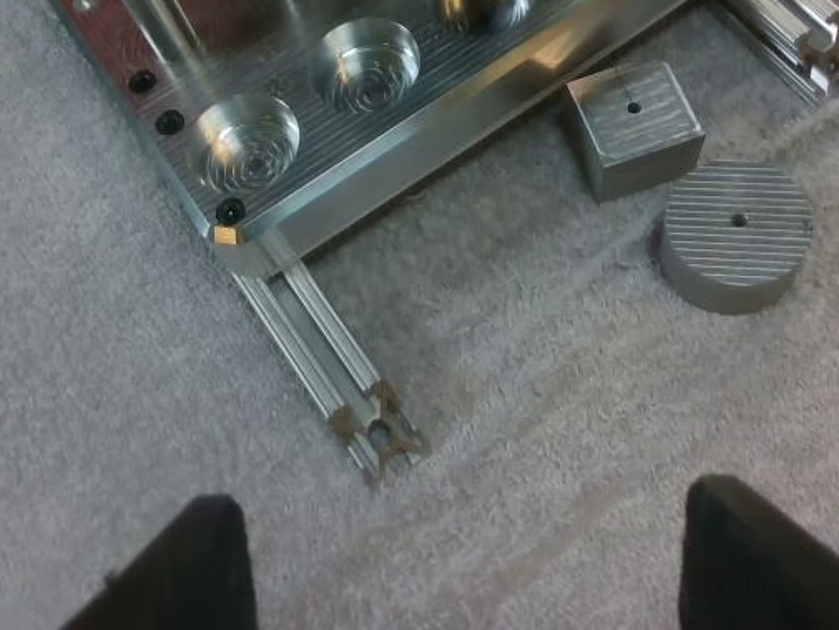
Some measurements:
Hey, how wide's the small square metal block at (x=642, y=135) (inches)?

1.6 in

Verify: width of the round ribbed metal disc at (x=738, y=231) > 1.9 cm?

yes

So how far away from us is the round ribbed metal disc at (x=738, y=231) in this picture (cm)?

35.2 cm

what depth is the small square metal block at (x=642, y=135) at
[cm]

37.1 cm

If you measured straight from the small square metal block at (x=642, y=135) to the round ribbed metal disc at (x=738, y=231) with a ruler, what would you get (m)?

0.050 m

